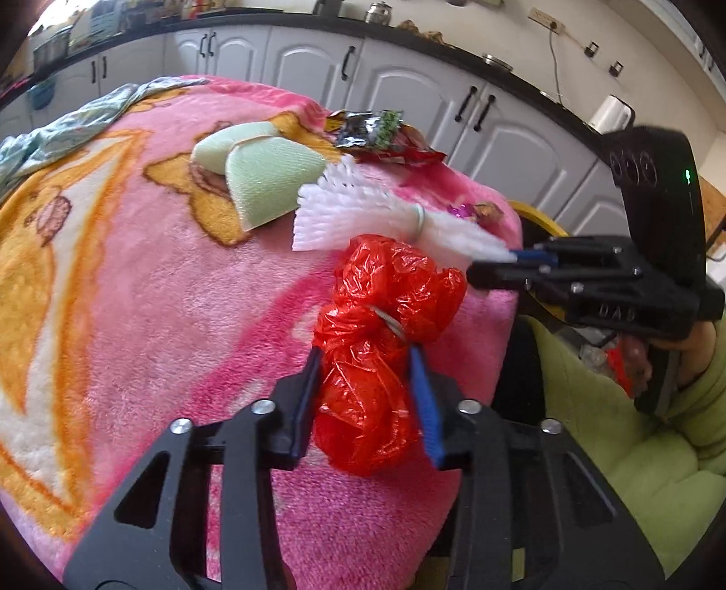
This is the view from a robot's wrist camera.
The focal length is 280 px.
Q: is the point at (x=497, y=479) further away than 0.077 meters from cam
A: No
Q: need distance the crumpled red plastic bag at (x=386, y=295) to the point at (x=518, y=143)
Use a full sentence.
A: The Euclidean distance from the crumpled red plastic bag at (x=386, y=295) to the point at (x=518, y=143) measures 0.817 meters.
Q: what is distance of the crumpled red plastic bag at (x=386, y=295) to the camera
Use a full sentence.
A: The crumpled red plastic bag at (x=386, y=295) is at a depth of 0.113 meters.
Q: Which object has the greater depth, the point at (x=198, y=250) or the point at (x=518, y=143)? Use a full sentence.
A: When the point at (x=198, y=250) and the point at (x=518, y=143) are compared by camera distance, the farther is the point at (x=518, y=143).
Q: What's the z-distance of the pink fleece blanket at (x=159, y=317) from the camera? Use a full sentence.
A: From the viewpoint of this photo, the pink fleece blanket at (x=159, y=317) is 0.125 meters away.
Q: What's the camera depth reading for the point at (x=392, y=325)? Use a full sentence.
A: Along the camera's viewing axis, the point at (x=392, y=325) is 0.112 meters out.
Q: Which has more distance from the camera: the point at (x=480, y=130) or the point at (x=289, y=168)? Use a full sentence.
A: Between the point at (x=289, y=168) and the point at (x=480, y=130), the more distant from the lens is the point at (x=480, y=130).
Q: What's the depth to the point at (x=466, y=102)? Use a full sentence.
A: The point at (x=466, y=102) is at a depth of 0.631 meters.
